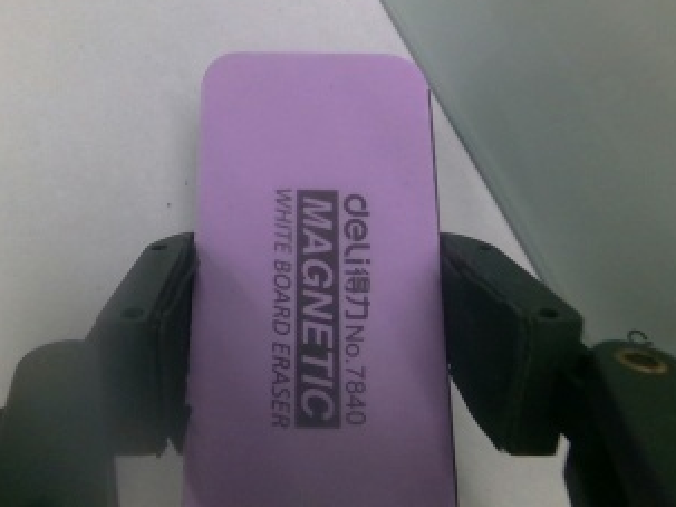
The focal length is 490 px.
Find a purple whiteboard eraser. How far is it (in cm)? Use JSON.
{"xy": [320, 429], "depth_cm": 7.6}
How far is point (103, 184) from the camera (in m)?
0.131
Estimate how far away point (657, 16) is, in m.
0.090
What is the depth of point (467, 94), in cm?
13.0
